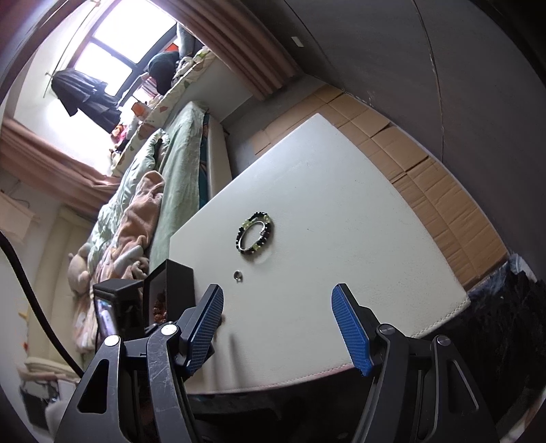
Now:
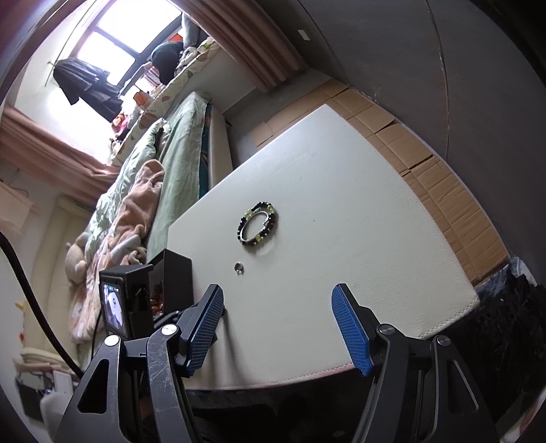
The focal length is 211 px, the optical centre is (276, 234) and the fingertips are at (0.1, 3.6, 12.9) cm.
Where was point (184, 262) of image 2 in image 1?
[185, 271]
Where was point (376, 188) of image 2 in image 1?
[368, 195]
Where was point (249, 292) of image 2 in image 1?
[249, 297]
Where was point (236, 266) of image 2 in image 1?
[235, 274]
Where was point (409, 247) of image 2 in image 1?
[402, 251]
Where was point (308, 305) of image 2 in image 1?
[306, 308]
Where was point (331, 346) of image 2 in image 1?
[331, 347]
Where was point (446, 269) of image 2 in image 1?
[438, 271]
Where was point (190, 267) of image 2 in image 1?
[192, 276]
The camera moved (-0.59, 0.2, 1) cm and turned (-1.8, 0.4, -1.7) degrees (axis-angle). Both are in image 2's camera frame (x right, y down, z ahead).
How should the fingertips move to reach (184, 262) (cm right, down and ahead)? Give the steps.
Same point in image 1: (185, 271)
Lens distortion: small
Without the rotation = (185, 271) rotated by (1.8, -0.4, 1.7) degrees = (183, 262)
Shift in x = 183 - 184 = -1 px, too small to triangulate
Depth by eye ≈ 33.8 cm
Right of the camera ≈ -15.9 cm
Down from the camera ≈ 4.9 cm
Offset = (right, down, depth) - fingertips = (-15.9, 4.9, 33.8) - (0.1, 3.6, 12.9) = (-16.0, 1.3, 20.9) cm
Between the fingers? no
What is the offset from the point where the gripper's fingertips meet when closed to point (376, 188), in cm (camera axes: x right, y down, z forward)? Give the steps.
Same point in image 1: (368, 195)
Lens distortion: too large to triangulate
Depth by eye ≈ 20.4 cm
Right of the camera ≈ 10.8 cm
Down from the camera ≈ -4.9 cm
Offset = (right, down, depth) - fingertips = (10.8, -4.9, 20.4) - (0.1, 3.6, 12.9) = (10.7, -8.5, 7.5) cm
Between the fingers? no
